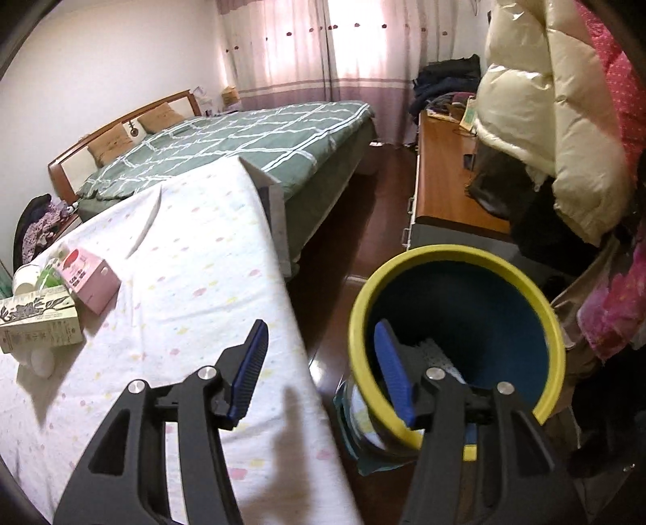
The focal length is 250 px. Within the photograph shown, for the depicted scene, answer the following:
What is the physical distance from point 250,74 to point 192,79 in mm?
763

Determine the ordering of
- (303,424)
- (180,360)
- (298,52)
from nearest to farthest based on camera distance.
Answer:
1. (303,424)
2. (180,360)
3. (298,52)

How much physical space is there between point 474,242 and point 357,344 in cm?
47.5

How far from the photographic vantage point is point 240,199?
0.285 metres

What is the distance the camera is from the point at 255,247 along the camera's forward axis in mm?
227

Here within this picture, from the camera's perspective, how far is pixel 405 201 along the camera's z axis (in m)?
1.733

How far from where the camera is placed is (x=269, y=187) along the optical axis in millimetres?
427

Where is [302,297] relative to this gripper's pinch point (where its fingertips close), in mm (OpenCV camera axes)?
(-88, 120, 1057)

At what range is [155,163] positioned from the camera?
1.266 metres

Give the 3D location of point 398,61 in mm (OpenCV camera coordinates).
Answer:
(817, -2118, 1836)

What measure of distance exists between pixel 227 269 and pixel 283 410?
0.132 metres

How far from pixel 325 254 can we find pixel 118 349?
49.98 inches

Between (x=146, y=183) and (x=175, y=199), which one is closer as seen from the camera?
(x=175, y=199)

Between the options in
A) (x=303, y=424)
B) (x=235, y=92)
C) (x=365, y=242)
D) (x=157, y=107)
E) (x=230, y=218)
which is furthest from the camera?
(x=235, y=92)

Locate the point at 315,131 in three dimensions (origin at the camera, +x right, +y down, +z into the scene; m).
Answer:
(-0.024, -0.661, 1.104)

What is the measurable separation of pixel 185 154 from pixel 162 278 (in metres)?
1.443

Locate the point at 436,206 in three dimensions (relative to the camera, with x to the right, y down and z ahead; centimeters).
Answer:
(29.0, -14.7, 56.1)

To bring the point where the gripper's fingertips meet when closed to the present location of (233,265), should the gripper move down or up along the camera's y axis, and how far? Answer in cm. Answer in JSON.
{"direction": "up", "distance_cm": 3.7}

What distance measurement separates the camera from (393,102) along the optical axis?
2.140 m

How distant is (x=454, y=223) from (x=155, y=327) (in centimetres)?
58.5

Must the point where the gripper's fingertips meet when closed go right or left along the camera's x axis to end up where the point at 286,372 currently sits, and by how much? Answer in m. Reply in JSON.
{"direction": "left", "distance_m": 0.022}

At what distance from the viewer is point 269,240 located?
243 millimetres

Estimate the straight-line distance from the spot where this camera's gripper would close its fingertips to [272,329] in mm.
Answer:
49

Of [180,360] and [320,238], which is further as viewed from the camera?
[320,238]

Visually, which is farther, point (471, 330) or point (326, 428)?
point (471, 330)

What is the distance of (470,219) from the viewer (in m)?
0.509

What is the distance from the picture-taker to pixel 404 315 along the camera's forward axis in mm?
301
